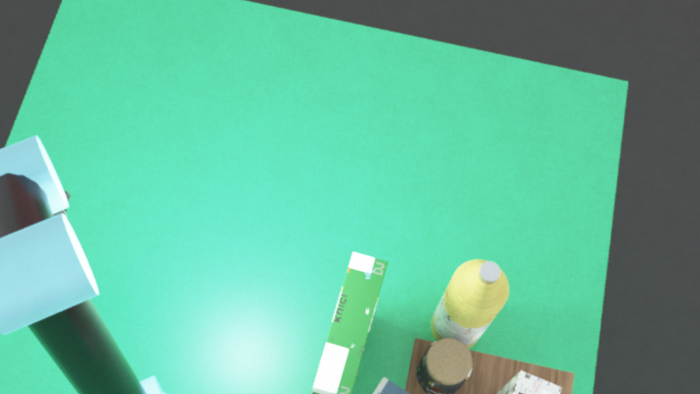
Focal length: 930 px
The spot at (393, 369): more than 1.2 metres from the lens or not? Yes or no?
Yes
Please compare the spot at (570, 119) and the jar at (444, 367) and say which is nearer to the camera.
jar at (444, 367)
Is it more than 0.64 metres from the camera to the bottle at (471, 301)? Yes or no?
Yes
Tell me how far into the scene the spot at (477, 338) sits, measured from the camera. I need it in m. Leave out the unit.
1.53
What's farther from the viewpoint: the spot at (475, 267) or the spot at (128, 135)?
spot at (128, 135)
In this picture, how far from the camera is the spot at (441, 357)? I need it in m. Leave out the unit.
1.47
Does the spot at (144, 122) lie beyond 4 metres of the camera? Yes or no?
No
distance from the spot at (475, 267) to the jar at (444, 367)? I need it in m. Leave out the unit.
0.20
